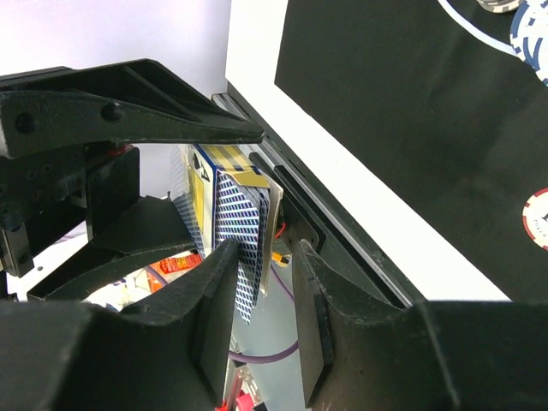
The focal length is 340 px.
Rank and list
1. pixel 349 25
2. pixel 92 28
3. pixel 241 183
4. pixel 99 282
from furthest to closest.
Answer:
1. pixel 92 28
2. pixel 349 25
3. pixel 99 282
4. pixel 241 183

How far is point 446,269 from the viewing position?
262 mm

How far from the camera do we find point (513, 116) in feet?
0.662

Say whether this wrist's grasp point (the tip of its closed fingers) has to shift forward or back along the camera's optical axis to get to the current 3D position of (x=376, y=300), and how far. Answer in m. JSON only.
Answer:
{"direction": "back", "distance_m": 0.066}

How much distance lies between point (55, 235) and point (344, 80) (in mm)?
274

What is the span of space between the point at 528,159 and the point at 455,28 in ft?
0.326

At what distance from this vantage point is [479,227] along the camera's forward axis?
23.3 cm

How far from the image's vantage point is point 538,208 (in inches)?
7.73

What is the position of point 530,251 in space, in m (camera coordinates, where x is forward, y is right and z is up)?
(0.207, 0.160, -0.029)

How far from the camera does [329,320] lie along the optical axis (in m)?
0.065

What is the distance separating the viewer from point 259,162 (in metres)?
0.503

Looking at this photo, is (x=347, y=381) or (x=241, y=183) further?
(x=241, y=183)

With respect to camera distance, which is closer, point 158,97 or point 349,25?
point 158,97

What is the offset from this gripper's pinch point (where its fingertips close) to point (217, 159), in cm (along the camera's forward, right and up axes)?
(0.7, -2.2, 3.9)

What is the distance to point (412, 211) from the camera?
282mm

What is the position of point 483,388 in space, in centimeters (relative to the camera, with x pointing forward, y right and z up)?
(3.0, 1.9, -1.6)

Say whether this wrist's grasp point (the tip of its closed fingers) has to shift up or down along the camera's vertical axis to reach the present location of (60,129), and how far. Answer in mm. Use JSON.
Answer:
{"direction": "up", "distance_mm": 48}

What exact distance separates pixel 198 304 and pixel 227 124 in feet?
0.401

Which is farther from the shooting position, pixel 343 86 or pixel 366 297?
pixel 343 86

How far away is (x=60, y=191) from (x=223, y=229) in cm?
8.3

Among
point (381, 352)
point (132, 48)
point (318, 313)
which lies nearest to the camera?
point (381, 352)

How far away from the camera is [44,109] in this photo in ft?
0.403

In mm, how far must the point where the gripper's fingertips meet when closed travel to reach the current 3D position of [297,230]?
297

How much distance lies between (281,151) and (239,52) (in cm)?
18.5

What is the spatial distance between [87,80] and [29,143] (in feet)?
0.152

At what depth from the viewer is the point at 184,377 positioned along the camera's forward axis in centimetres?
6.2

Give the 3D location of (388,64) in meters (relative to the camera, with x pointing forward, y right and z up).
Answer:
(0.277, 0.096, 0.116)
